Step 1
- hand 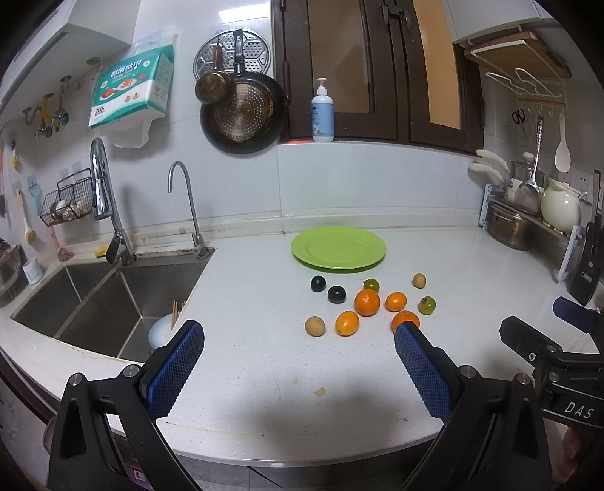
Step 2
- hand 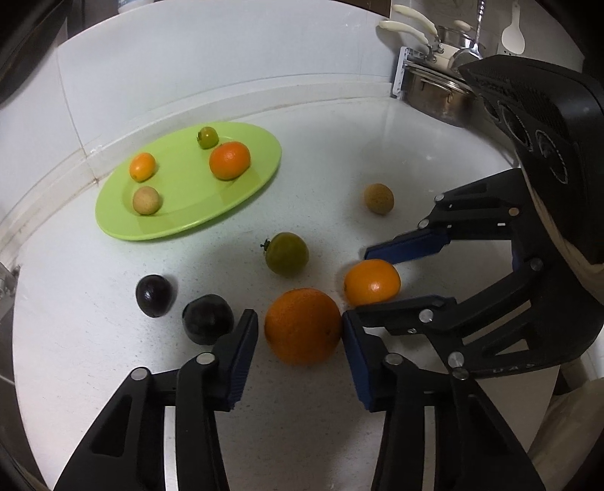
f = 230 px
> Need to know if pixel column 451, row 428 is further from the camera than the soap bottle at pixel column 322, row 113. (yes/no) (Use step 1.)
No.
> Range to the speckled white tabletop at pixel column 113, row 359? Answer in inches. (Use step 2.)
About 4.3 inches.
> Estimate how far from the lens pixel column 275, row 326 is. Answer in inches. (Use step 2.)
About 4.0 inches.
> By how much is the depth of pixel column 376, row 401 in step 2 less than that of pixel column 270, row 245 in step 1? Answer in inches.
20.5 inches.
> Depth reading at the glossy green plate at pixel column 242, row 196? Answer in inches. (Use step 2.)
About 6.9 inches.
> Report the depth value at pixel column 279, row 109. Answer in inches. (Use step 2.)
About 14.2 inches.
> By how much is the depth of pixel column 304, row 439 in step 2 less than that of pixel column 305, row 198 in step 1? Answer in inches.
20.8 inches.
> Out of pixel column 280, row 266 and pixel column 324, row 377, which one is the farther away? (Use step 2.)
Pixel column 280, row 266.
